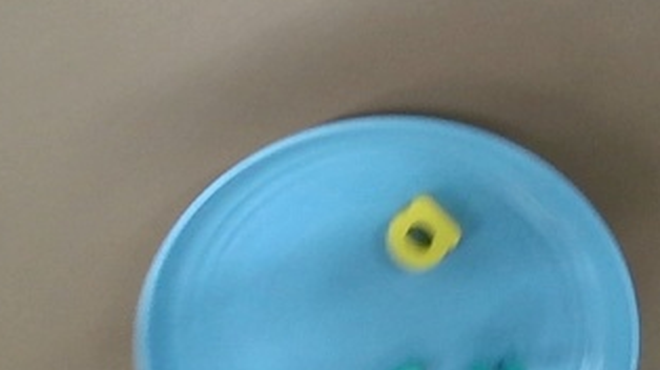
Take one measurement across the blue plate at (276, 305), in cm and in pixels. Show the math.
True span ~ 19.7 cm
Opposite edges: (135, 340), (637, 340)
Apparent span = 637 - 135 = 502 px
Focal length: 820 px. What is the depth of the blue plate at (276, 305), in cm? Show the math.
Distance from the camera = focal length * true span / apparent span = 820 * 19.7 / 502 = 32.2 cm
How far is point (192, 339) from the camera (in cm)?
32.8
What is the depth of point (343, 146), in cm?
30.3
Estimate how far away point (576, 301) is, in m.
0.333
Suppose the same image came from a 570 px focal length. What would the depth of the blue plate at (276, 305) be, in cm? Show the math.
Distance from the camera = focal length * true span / apparent span = 570 * 19.7 / 502 = 22.4 cm
